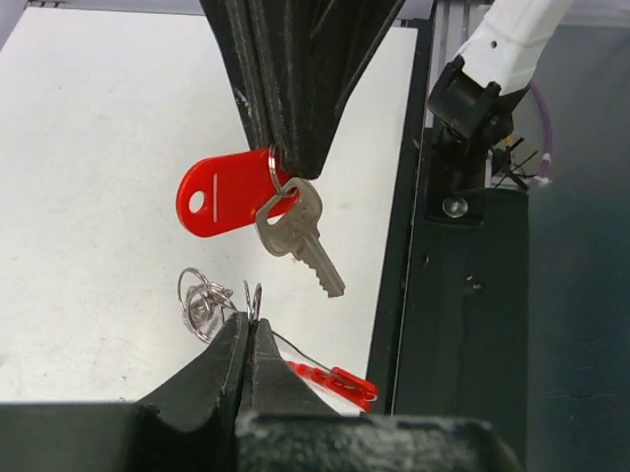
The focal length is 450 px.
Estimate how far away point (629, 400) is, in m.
0.457
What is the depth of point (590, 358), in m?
0.477
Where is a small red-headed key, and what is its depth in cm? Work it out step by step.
Position in the image: (222, 192)
Edges: (218, 156), (231, 229)
Apparent size = √((231 − 218)² + (229 − 156)²) = 74 px
Real size ≈ 2.0 cm
Depth = focal length × real size ÷ apparent size = 450 × 2.0 ÷ 74 = 12.2 cm
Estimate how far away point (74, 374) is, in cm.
53.6
